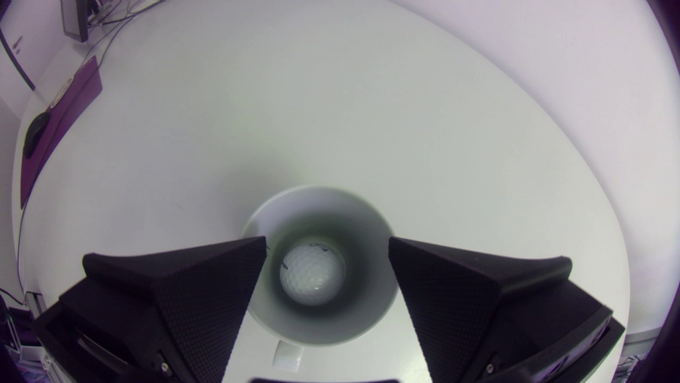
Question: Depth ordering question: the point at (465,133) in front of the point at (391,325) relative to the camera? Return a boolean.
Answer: False

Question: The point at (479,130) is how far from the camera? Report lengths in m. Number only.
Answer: 0.279

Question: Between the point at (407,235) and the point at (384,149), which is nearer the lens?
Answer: point at (407,235)

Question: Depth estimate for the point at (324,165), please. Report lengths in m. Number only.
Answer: 0.242

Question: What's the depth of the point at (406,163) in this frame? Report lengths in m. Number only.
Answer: 0.250

